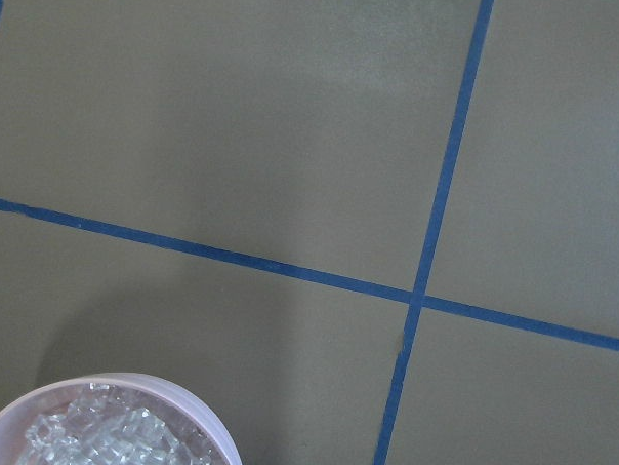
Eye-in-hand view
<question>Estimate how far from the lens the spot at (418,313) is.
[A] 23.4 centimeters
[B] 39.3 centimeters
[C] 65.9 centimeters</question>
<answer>B</answer>
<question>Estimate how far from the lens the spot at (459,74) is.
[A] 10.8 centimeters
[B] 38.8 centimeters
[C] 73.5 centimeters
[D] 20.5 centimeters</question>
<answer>B</answer>
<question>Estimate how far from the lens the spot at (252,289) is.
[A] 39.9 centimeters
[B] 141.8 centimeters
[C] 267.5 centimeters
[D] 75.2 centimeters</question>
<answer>A</answer>
